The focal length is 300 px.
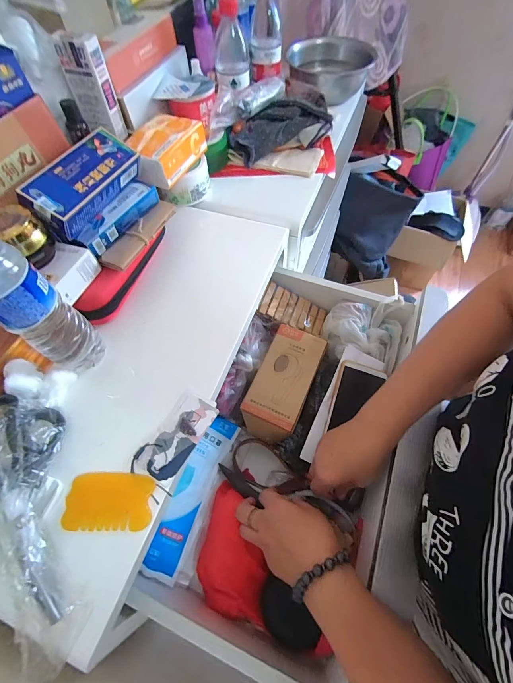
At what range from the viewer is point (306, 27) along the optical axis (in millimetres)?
734

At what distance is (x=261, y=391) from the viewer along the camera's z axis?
46.9cm

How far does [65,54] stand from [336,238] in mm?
994

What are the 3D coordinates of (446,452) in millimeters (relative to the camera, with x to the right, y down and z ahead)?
(189, 111, 302)

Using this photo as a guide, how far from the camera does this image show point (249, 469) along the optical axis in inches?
20.20

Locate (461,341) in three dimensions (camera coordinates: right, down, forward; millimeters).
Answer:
(225, 0, 334)

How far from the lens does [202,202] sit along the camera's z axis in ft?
1.826

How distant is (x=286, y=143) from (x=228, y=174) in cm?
13.4

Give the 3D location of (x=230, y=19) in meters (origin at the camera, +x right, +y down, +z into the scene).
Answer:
(-0.043, -0.541, 0.510)

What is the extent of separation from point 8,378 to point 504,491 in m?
0.468

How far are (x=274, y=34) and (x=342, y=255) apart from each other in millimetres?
776

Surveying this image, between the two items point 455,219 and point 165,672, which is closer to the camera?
point 165,672

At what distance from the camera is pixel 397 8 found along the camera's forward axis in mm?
867

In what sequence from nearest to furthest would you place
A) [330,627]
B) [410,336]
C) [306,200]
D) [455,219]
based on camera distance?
[330,627] < [410,336] < [306,200] < [455,219]

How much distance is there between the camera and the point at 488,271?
163.8 cm

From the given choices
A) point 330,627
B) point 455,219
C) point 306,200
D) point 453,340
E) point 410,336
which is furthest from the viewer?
point 455,219

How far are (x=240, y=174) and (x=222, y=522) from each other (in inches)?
23.73

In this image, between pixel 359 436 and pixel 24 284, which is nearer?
pixel 24 284

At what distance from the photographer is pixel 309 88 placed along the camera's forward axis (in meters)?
0.634

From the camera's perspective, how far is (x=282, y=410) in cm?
45.5

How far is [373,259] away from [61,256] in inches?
46.26

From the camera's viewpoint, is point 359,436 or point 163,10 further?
point 163,10

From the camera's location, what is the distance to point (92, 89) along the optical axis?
42.7 cm
